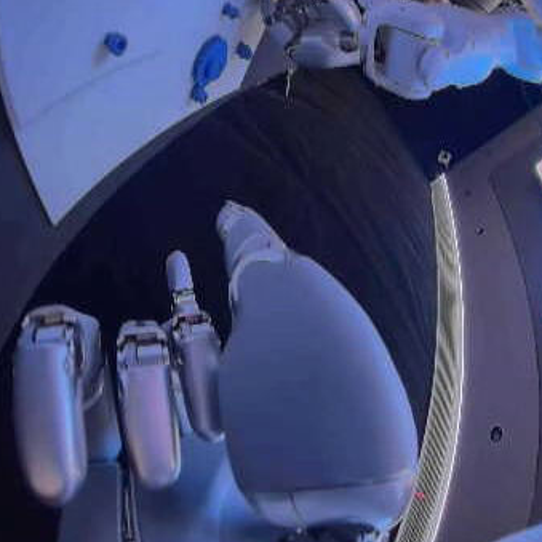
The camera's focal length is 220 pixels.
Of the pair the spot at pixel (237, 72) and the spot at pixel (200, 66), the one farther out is the spot at pixel (237, 72).
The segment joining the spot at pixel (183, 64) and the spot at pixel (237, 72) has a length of 17.2 cm.
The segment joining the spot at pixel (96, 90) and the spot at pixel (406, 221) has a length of 184.4 cm.
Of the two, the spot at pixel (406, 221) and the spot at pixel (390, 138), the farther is the spot at pixel (390, 138).
